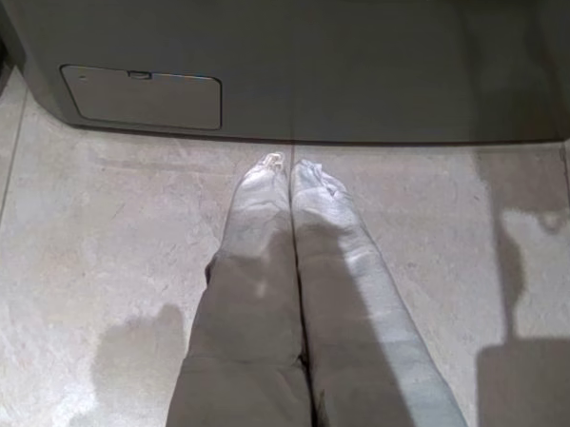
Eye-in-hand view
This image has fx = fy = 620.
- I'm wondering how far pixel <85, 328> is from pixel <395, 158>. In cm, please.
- 40.7 centimeters.
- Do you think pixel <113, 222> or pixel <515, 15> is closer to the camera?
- Pixel <515, 15>.
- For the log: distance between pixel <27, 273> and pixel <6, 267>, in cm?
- 2.5 centimeters.
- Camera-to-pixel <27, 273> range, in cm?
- 67.8 centimeters.
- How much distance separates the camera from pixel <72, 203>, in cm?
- 71.1 centimeters.
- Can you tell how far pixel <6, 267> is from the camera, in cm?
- 67.8 centimeters.
